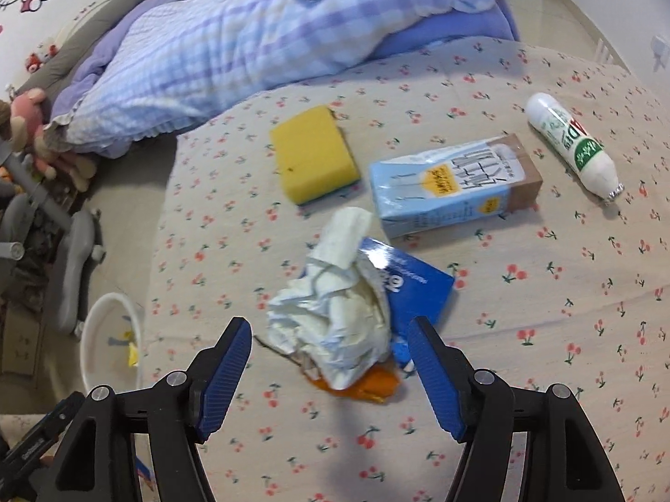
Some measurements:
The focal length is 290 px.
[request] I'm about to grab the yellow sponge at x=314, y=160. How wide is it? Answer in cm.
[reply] Around 6 cm
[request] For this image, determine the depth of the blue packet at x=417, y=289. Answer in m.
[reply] Around 0.17 m
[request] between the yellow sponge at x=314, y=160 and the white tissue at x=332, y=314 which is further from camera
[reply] The yellow sponge
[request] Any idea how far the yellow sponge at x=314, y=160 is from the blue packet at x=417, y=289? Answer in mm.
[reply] Around 127 mm
